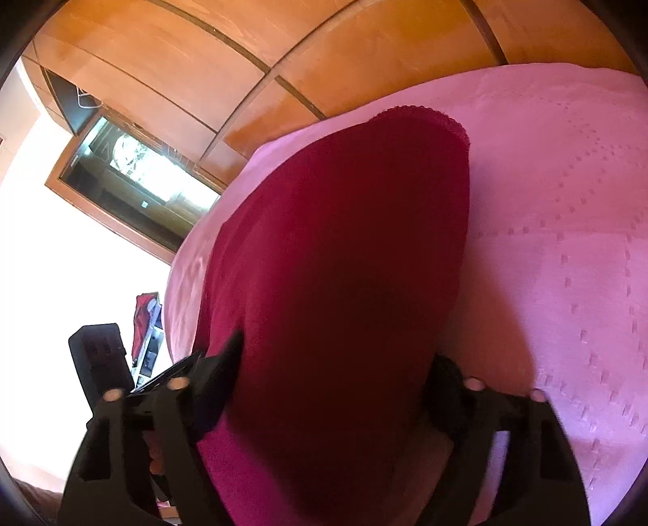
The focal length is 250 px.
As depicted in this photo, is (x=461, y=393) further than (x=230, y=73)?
No

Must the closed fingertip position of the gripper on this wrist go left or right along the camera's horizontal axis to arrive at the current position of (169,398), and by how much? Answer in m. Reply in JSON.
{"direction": "left", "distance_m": 0.048}

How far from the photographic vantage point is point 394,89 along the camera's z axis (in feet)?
1.109

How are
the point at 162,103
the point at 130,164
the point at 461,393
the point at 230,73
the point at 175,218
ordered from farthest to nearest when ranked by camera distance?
1. the point at 175,218
2. the point at 130,164
3. the point at 162,103
4. the point at 230,73
5. the point at 461,393

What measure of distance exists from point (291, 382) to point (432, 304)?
60 mm

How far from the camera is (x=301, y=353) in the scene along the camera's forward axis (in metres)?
0.083

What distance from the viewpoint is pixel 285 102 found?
475 mm

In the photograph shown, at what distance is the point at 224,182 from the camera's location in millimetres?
1031

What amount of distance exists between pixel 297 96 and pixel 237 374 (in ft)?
1.815

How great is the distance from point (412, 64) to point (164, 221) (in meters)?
3.499

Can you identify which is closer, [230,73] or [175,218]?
[230,73]

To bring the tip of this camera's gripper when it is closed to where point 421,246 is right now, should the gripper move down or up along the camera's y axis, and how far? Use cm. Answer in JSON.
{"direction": "up", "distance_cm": 4.5}

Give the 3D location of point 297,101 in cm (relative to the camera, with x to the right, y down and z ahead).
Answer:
(-6.0, -37.6, 46.3)

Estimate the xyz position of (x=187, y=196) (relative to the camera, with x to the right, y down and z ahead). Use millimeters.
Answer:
(-1754, -931, 2734)

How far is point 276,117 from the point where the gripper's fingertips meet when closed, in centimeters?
59.8

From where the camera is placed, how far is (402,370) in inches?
3.22

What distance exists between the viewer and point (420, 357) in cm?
8.5

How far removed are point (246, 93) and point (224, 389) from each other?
2.094 feet

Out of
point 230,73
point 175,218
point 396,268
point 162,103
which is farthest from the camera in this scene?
point 175,218

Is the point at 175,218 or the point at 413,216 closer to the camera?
the point at 413,216

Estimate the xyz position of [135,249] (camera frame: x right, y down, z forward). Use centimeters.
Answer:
(-144.1, -15.8, 148.9)

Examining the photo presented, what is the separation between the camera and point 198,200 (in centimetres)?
281.1

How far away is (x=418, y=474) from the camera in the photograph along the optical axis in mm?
74

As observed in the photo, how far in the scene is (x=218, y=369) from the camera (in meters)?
0.078

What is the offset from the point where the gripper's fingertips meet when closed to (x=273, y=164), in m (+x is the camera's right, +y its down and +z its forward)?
(-0.113, -0.270, 0.379)

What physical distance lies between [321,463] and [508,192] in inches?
6.83

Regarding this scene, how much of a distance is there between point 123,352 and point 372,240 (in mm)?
261
